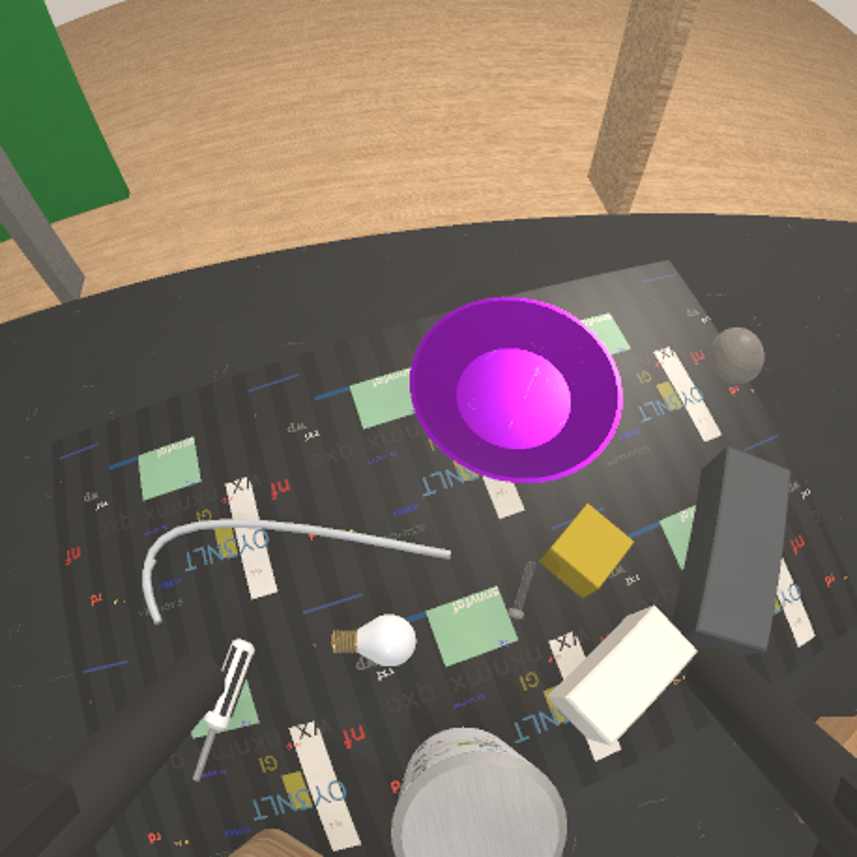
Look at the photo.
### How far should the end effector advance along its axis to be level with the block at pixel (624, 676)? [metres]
Approx. 0.157 metres.

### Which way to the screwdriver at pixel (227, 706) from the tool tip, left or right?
Left.

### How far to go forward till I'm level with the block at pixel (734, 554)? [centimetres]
Approx. 19.3 centimetres.

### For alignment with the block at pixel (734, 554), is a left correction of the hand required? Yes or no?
No.

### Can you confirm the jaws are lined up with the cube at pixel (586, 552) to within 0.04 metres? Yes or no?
No.

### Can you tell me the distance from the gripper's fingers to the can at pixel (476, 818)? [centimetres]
Approx. 11.2 centimetres.

